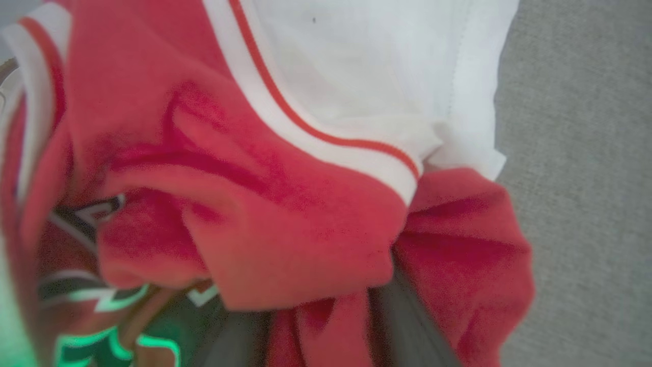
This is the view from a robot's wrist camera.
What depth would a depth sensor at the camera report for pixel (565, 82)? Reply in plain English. Estimated at 0.090 m.
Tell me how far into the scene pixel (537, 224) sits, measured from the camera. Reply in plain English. About 0.086 m from the camera.
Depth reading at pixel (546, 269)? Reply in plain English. Approximately 0.085 m.
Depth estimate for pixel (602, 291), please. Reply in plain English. The depth is 0.084 m.
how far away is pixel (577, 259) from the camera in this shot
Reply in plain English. Pixel (577, 259) sits about 0.085 m away.
